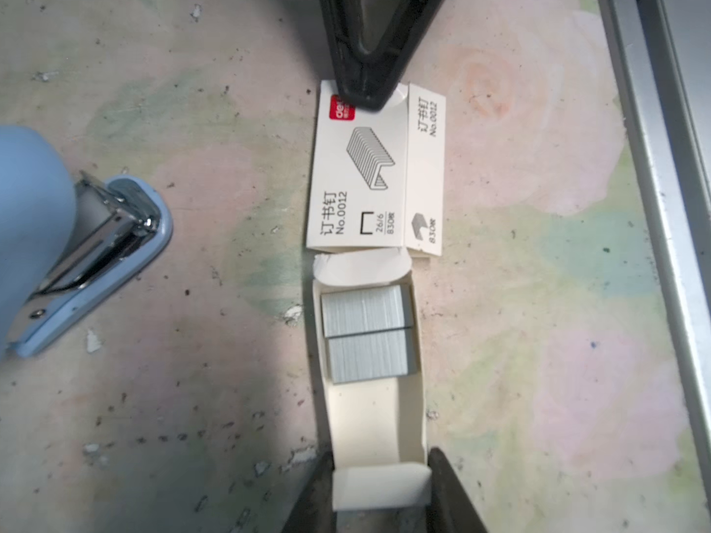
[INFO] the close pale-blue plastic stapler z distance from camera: 0.074 m
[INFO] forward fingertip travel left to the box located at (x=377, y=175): 0.046 m
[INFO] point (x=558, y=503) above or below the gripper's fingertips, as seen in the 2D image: below
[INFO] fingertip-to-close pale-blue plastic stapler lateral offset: left 0.077 m
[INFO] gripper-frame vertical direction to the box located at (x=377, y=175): up
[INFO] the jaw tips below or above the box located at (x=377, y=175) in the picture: below
